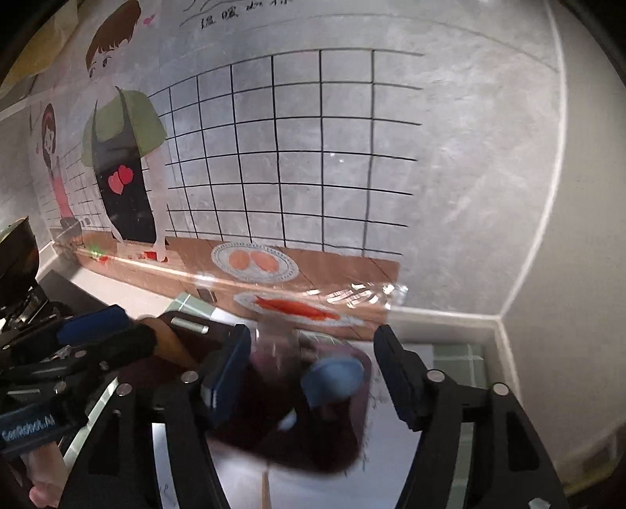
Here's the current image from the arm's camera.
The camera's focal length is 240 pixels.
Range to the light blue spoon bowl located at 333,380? 14.6 cm.
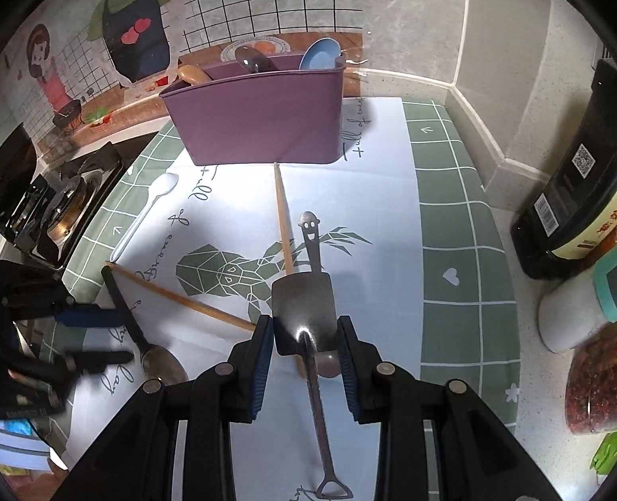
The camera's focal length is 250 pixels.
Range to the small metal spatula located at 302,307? 11.7 cm.
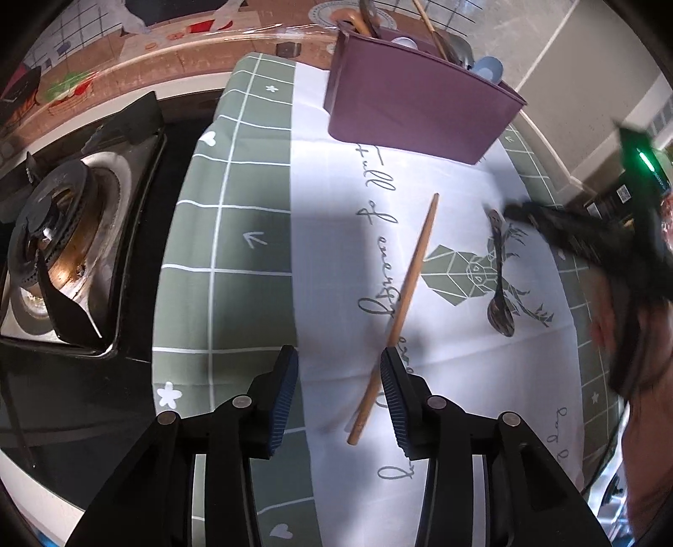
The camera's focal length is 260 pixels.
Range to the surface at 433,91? 15.8 cm.
